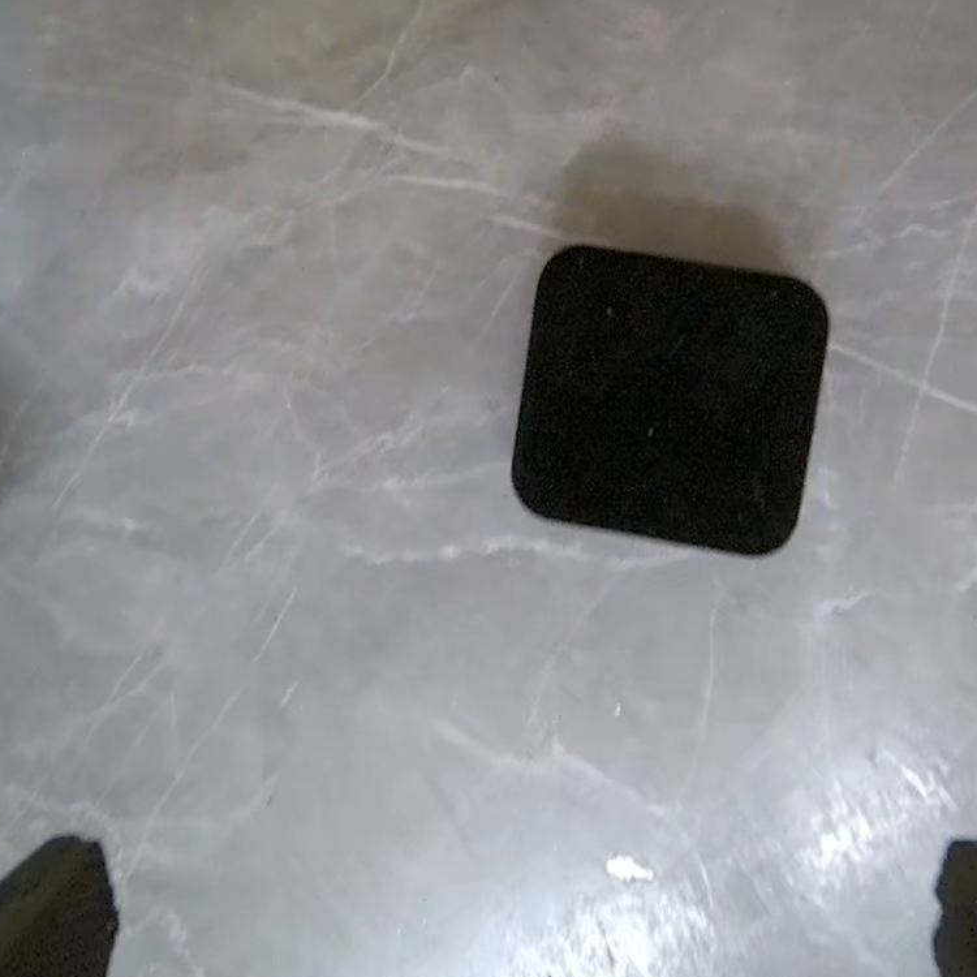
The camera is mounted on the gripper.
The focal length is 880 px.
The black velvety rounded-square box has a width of 5.7 centimetres.
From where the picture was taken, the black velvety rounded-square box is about 17.4 centimetres away.
